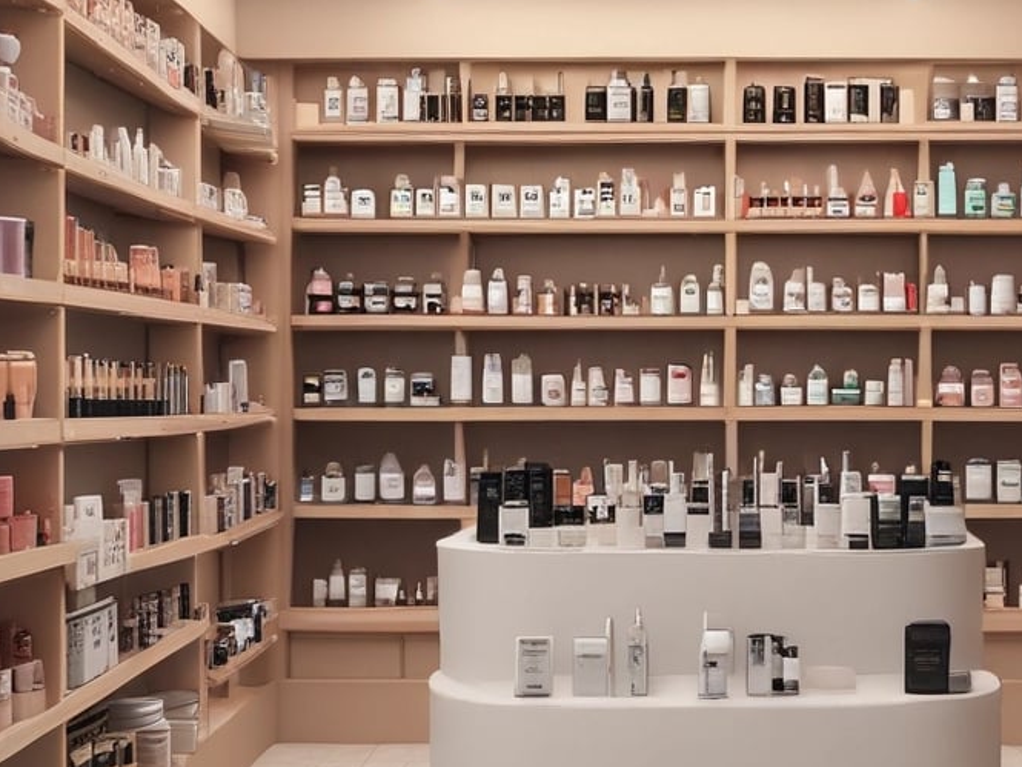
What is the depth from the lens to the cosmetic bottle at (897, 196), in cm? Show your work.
Edge pixels: (896, 168), (895, 218)
Physical size across the line of sight ≈ 29.3 cm
Apparent size = √((896 - 895)² + (218 - 168)²) = 50 px
Focal length ≈ 1340 px
Distance = focal length · physical size / apparent size = 1340 · 29.3 / 50 = 785.2 cm
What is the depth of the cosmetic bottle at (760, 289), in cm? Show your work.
Edge pixels: (761, 260), (761, 312)
Physical size across the line of sight ≈ 30.3 cm
Apparent size = 312 - 260 = 52 px
Distance = focal length · physical size / apparent size = 1340 · 30.3 / 52 = 780.8 cm
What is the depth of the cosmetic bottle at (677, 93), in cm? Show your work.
Edge pixels: (678, 70), (676, 123)
Physical size across the line of sight ≈ 30.9 cm
Apparent size = √((678 - 676)² + (123 - 70)²) = 53 px
Distance = focal length · physical size / apparent size = 1340 · 30.9 / 53 = 781.2 cm
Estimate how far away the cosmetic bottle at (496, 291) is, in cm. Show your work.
Edge pixels: (497, 267), (497, 315)
Physical size across the line of sight ≈ 27.9 cm
Apparent size = 315 - 267 = 48 px
Distance = focal length · physical size / apparent size = 1340 · 27.9 / 48 = 778.9 cm
